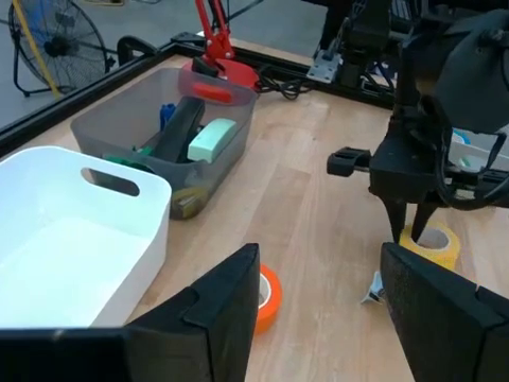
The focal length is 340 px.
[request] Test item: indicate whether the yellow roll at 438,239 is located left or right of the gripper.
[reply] Right
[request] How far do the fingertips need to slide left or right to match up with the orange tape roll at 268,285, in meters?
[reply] 0.026 m left
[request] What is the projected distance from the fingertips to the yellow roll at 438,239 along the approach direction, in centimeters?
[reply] 24.1 cm
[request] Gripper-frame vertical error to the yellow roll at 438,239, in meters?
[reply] 0.119 m down
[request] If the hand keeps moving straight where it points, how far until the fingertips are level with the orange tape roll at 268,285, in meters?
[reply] 0.158 m
